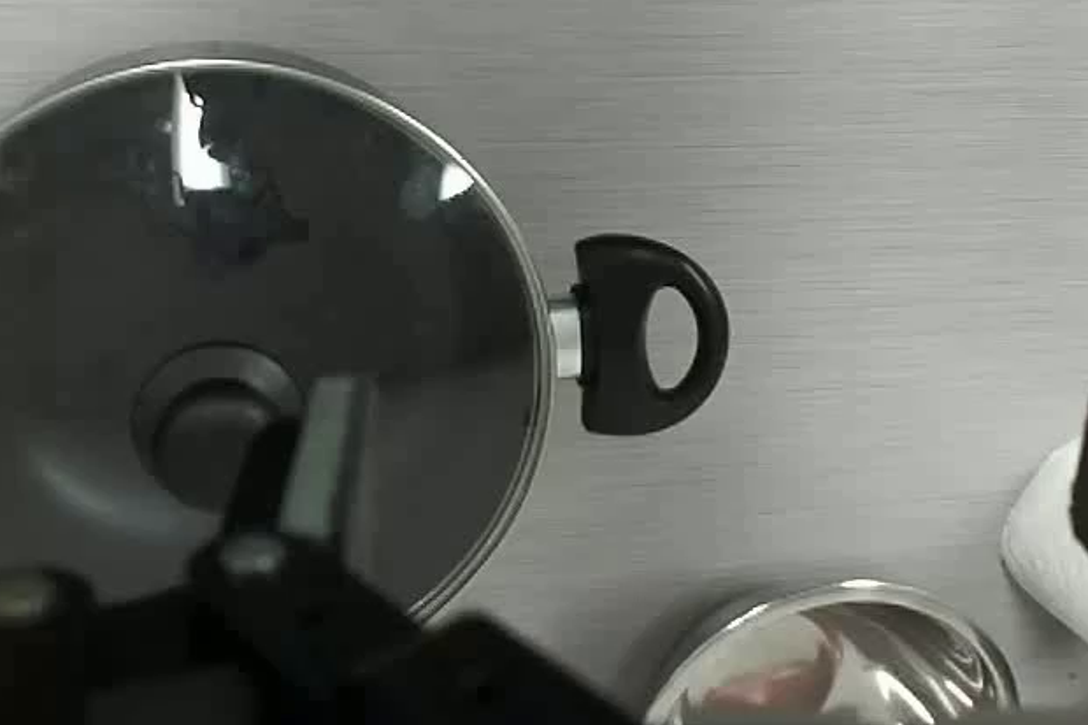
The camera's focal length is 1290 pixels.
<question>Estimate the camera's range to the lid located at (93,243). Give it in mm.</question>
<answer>471 millimetres</answer>
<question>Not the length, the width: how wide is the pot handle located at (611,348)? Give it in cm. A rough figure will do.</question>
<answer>6 centimetres</answer>
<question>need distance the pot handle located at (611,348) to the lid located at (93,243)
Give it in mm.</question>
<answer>194 millimetres</answer>
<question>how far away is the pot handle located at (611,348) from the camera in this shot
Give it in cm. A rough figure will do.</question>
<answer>48 centimetres</answer>
